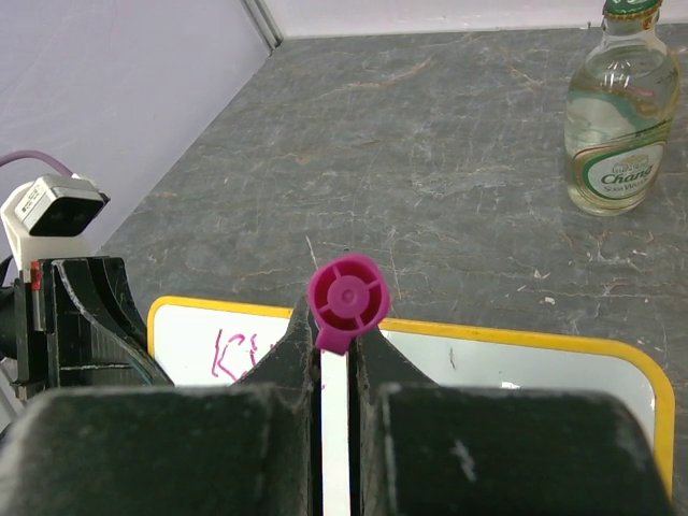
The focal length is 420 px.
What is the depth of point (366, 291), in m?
0.089
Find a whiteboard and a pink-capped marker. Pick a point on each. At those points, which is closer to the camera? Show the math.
Whiteboard: pixel (206, 343), depth ≈ 27.1 cm
Pink-capped marker: pixel (349, 301), depth ≈ 9.0 cm
Compare the depths: 9.0 < 27.1
Answer: pink-capped marker
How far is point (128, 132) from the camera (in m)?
0.696
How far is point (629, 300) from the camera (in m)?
0.305
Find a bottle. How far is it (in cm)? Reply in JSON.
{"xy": [621, 99], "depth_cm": 26.2}
